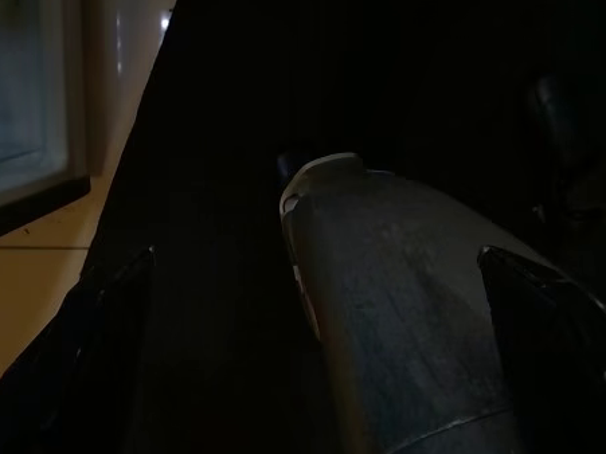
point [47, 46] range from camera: 19.2 inches
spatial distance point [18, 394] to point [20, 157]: 17.7 inches
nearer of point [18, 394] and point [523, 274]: point [18, 394]
